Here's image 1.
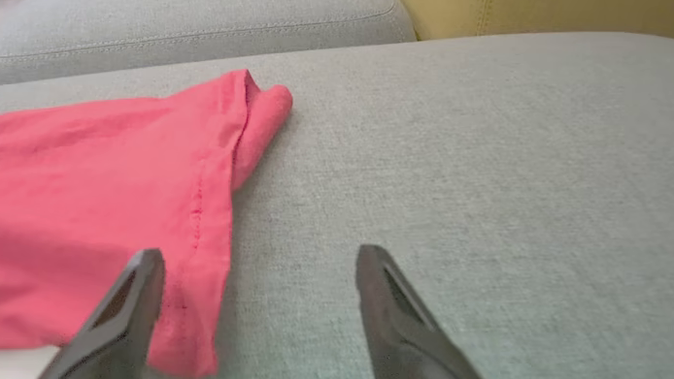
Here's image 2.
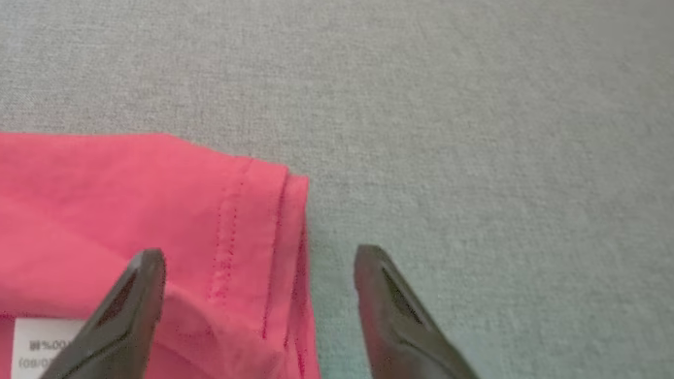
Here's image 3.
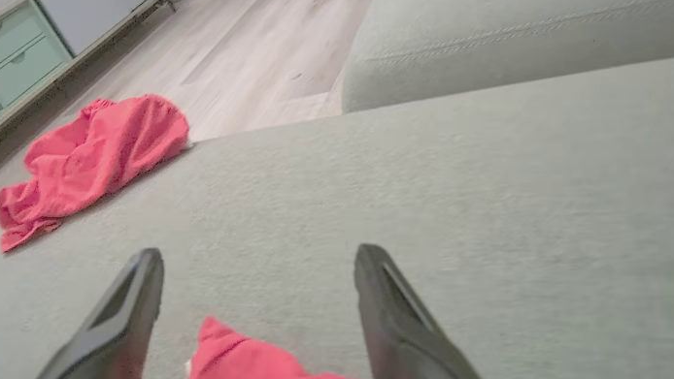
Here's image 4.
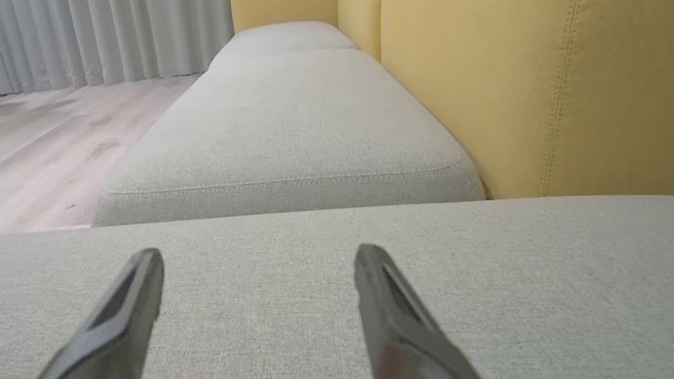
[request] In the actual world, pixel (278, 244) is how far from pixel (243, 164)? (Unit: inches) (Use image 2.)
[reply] 1.1
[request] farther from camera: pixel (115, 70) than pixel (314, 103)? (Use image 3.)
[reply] yes
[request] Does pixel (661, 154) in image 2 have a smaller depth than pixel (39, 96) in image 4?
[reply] yes
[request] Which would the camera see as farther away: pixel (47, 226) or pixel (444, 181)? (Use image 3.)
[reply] pixel (47, 226)
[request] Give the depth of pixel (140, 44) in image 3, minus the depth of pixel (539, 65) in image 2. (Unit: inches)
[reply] 94.4
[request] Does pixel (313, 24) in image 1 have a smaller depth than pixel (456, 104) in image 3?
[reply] no
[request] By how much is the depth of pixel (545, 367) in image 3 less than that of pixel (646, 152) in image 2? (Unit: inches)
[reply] 2.0
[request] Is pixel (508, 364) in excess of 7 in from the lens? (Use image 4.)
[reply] yes
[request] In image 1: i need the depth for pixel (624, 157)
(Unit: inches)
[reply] 9.8
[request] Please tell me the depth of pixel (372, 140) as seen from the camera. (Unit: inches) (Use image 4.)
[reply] 27.9
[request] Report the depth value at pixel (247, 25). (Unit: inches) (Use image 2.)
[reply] 9.6
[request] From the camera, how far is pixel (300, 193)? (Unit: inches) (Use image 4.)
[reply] 25.1
